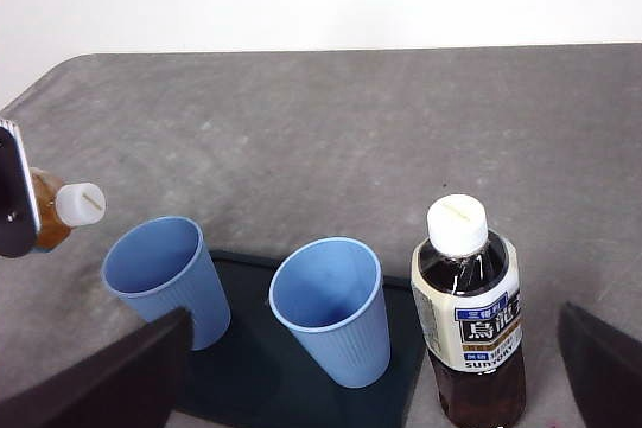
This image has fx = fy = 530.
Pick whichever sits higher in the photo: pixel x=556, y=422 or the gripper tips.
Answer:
the gripper tips
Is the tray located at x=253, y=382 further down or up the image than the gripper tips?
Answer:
down
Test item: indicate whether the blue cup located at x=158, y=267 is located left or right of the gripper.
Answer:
left
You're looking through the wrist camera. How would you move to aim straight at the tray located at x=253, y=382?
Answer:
103 mm to the left, 241 mm down
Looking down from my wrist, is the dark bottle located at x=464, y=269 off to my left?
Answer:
no
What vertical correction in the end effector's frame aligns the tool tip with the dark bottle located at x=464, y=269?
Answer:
68 mm down
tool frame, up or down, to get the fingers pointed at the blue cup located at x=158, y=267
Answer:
down
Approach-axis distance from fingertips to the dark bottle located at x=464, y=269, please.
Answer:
146 mm
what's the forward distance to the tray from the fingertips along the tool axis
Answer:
261 mm
